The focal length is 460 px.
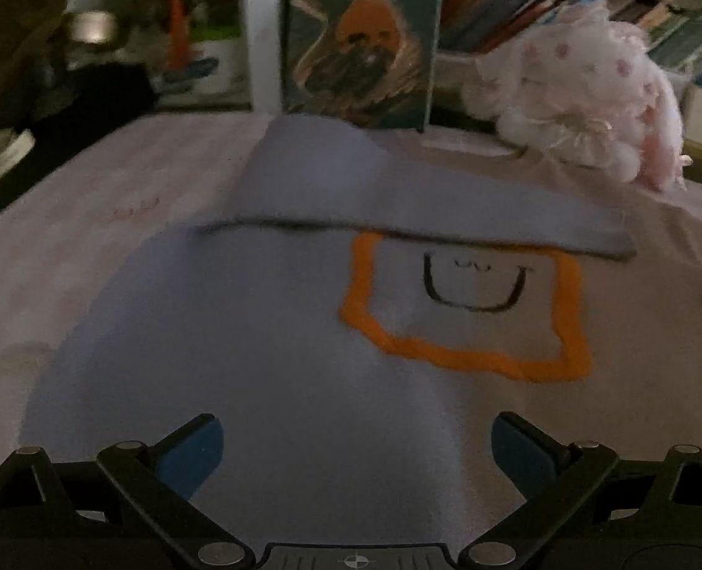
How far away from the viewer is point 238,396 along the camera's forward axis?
0.191 metres

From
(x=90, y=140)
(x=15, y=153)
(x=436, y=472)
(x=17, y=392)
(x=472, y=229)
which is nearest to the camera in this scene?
(x=436, y=472)

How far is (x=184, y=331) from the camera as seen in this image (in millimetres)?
225

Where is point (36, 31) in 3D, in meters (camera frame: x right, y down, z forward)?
(-0.382, -0.314, 0.403)

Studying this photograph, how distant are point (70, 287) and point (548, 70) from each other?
45.3 cm

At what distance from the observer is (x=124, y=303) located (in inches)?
9.23

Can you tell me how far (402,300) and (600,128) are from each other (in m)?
0.301

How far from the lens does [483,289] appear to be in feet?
0.824

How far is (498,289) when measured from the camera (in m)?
0.251

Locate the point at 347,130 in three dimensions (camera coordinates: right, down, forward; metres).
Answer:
(-0.003, -0.132, 0.380)

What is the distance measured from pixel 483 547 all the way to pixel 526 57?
470 mm

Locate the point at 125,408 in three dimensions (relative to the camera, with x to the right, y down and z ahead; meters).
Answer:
(-0.101, 0.054, 0.184)

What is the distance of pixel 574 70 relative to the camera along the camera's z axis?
1.229 ft

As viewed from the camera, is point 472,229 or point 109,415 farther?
point 472,229

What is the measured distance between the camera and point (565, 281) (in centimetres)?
25.7

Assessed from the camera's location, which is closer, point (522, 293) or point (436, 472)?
point (436, 472)

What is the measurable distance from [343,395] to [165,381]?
0.273ft

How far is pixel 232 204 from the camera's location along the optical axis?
12.38 inches

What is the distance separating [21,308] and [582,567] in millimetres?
319

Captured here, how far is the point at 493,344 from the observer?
218mm

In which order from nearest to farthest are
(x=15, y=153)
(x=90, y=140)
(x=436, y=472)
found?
(x=436, y=472)
(x=15, y=153)
(x=90, y=140)

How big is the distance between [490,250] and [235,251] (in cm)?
15.9

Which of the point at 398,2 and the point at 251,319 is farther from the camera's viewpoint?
the point at 398,2
